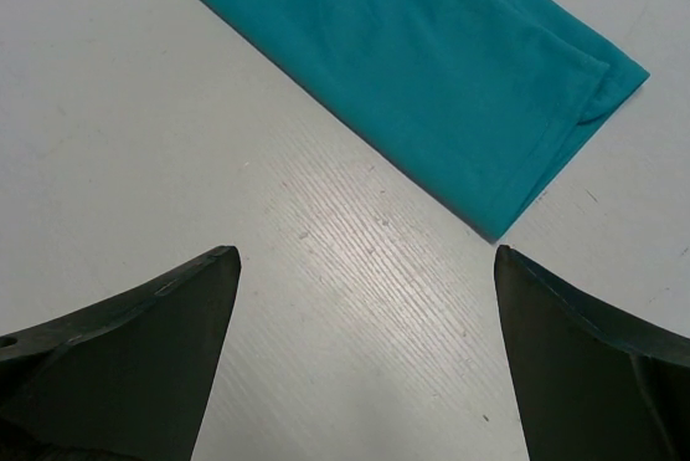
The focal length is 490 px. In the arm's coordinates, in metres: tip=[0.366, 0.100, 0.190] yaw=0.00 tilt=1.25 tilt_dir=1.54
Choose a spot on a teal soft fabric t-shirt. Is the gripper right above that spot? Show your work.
Teal soft fabric t-shirt: pixel (467, 77)
Where the gripper would land: (352, 328)
Error right in the image ≈ 0.081 m
Error up in the image ≈ 0.187 m
Image right, in the arm's axes = (cos(yaw), sin(yaw)) = (cos(0.00), sin(0.00)) = (1.000, 0.000)
Image up, in the arm's axes = (-sin(yaw), cos(yaw)) = (0.000, 1.000)
Move = error right · image right + error up · image up = 0.081 · (1.000, 0.000) + 0.187 · (0.000, 1.000) = (0.081, 0.187) m
New position = tip + move = (0.366, 0.100) + (0.081, 0.187) = (0.447, 0.287) m
Distance to move = √(0.081² + 0.187²) = 0.204 m
Lined up (within 0.02 m)? 0.204 ≥ 0.02, so no
